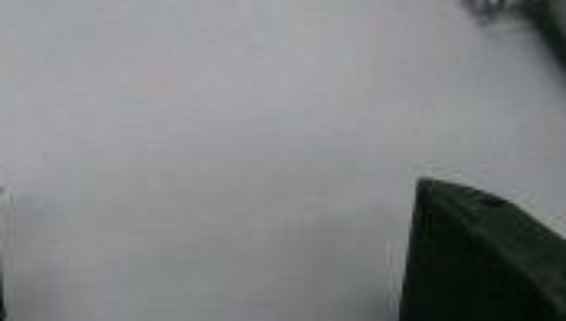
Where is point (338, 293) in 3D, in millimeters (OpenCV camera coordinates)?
(8, 21, 115)

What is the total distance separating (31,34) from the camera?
13.3 centimetres

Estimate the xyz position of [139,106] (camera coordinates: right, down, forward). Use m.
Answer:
(-0.026, -0.010, 0.128)

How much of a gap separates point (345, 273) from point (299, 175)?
19 millimetres

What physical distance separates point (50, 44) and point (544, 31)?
3.81 inches

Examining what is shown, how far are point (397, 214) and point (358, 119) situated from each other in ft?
0.065

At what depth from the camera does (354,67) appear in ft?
0.462

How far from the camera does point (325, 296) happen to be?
0.115 meters

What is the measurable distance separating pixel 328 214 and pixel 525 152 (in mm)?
38

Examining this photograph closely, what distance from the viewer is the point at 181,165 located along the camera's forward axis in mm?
123

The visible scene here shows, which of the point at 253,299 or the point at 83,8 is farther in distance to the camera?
the point at 83,8

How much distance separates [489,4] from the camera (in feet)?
0.491

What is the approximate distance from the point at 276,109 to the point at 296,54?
1.4 centimetres

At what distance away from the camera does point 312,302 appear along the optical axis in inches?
4.47

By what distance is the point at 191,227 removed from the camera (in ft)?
0.383

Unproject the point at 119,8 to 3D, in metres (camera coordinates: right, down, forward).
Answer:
(-0.033, -0.030, 0.140)

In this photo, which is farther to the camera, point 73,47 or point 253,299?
point 73,47

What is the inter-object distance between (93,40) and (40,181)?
0.033 meters

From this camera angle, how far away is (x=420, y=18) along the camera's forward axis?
0.493ft

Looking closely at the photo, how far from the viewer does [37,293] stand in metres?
0.106
